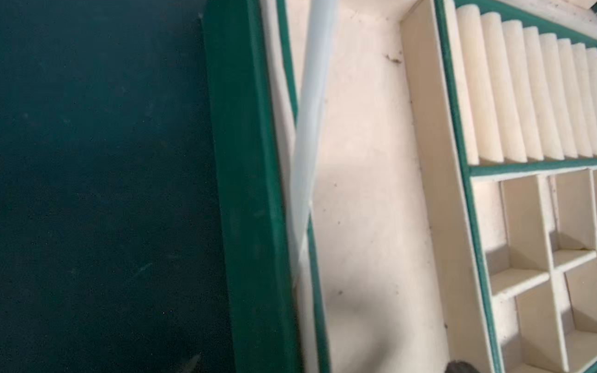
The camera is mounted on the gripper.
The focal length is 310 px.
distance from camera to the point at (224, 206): 11 centimeters
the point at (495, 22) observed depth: 13 centimeters
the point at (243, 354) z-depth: 10 centimeters
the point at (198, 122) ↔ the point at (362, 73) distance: 7 centimeters
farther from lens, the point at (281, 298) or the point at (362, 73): the point at (362, 73)
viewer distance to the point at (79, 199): 11 centimeters
